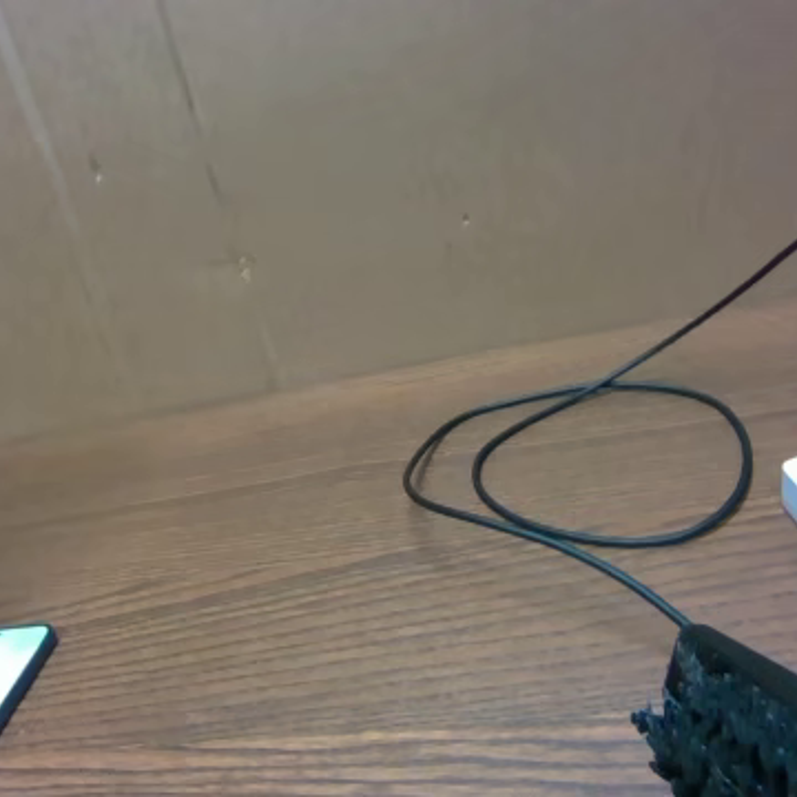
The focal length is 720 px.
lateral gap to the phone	Left by 17.8 centimetres.
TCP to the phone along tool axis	23.6 centimetres.
